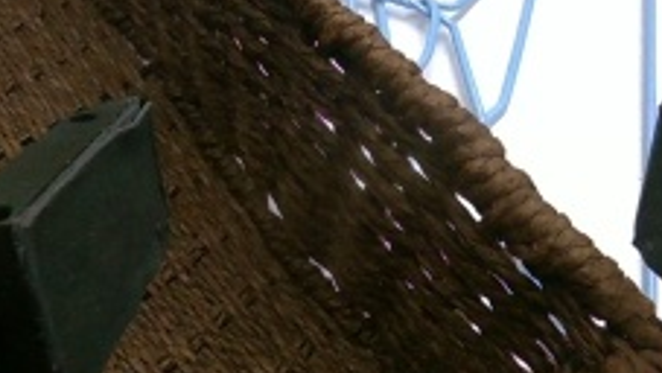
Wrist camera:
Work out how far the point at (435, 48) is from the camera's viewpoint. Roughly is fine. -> approx. 293mm
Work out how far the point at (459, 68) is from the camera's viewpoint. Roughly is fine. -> approx. 289mm
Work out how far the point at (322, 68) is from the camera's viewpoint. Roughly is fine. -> approx. 142mm
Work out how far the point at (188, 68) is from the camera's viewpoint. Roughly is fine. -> approx. 223mm
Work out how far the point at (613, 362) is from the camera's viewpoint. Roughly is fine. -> approx. 99mm
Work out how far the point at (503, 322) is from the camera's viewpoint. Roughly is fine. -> approx. 135mm
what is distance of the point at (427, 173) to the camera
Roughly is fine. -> approx. 130mm
